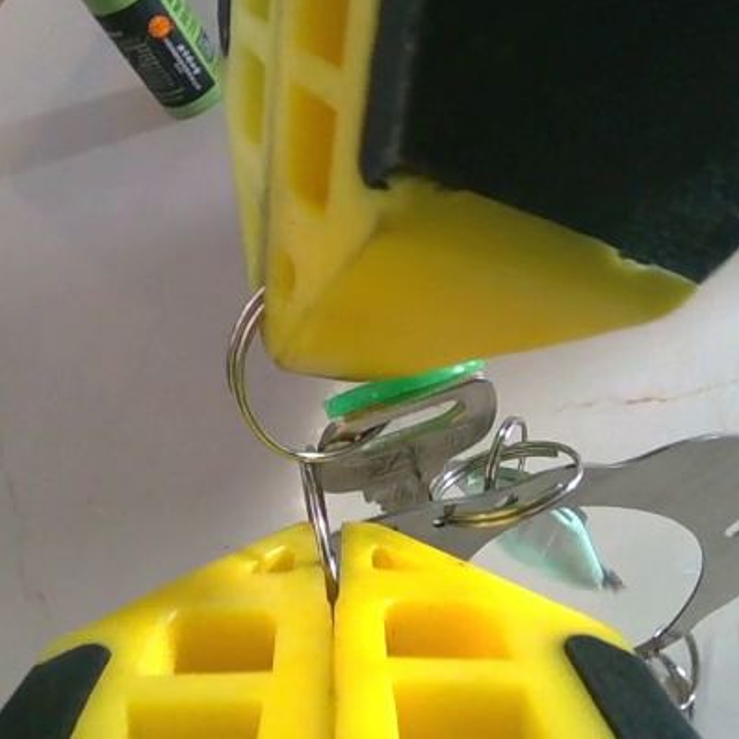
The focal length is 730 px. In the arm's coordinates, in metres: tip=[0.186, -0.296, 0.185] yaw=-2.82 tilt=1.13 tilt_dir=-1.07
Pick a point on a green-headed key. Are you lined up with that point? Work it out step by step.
Green-headed key: at (403, 398)
Spot straight below the gripper: (541, 723)
Error right in the image ≈ 0.012 m (measured in the arm's xy plane; from this camera angle, the point appears left of the landing spot)
Error up in the image ≈ 0.018 m
Image right, in the arm's axes = (cos(yaw), sin(yaw)) = (cos(-2.82), sin(-2.82)) = (-0.949, -0.316)
Image up, in the arm's axes = (-sin(yaw), cos(yaw)) = (0.316, -0.949)
Move = error right × image right + error up × image up = 0.012 × (-0.949, -0.316) + 0.018 × (0.316, -0.949) = (-0.006, -0.021) m
Goal = tip + move = (0.186, -0.296) + (-0.006, -0.021) = (0.180, -0.317) m
Length of the move = √((-0.006)² + (-0.021)²) = 0.022 m
Lined up (within 0.02 m)? 0.022 ≥ 0.02, so no
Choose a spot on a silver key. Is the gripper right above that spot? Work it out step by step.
Silver key: at (385, 457)
Spot straight below the gripper: (541, 723)
Error right in the image ≈ 0.007 m (measured in the arm's xy plane; from this camera angle, the point appears left of the landing spot)
Error up in the image ≈ 0.015 m
Image right, in the arm's axes = (cos(yaw), sin(yaw)) = (cos(-2.82), sin(-2.82)) = (-0.949, -0.316)
Image up, in the arm's axes = (-sin(yaw), cos(yaw)) = (0.316, -0.949)
Move = error right × image right + error up × image up = 0.007 × (-0.949, -0.316) + 0.015 × (0.316, -0.949) = (-0.002, -0.016) m
Goal = tip + move = (0.186, -0.296) + (-0.002, -0.016) = (0.184, -0.312) m
Length of the move = √((-0.002)² + (-0.016)²) = 0.016 m
Lined up (within 0.02 m)? 0.016 < 0.02, so yes
